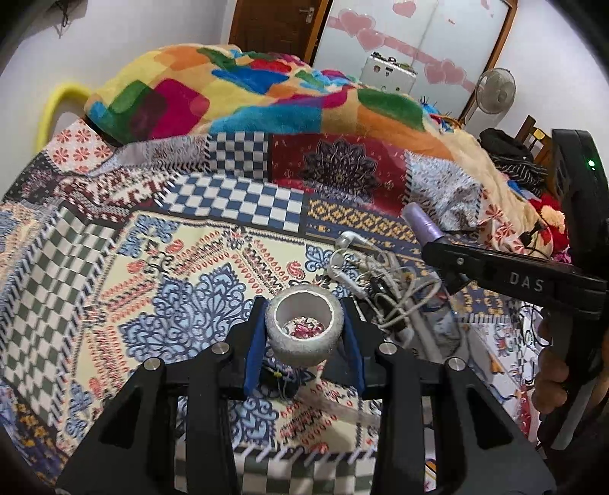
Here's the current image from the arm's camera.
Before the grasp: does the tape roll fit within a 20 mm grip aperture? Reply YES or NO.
NO
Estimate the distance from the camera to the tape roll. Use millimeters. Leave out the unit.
115
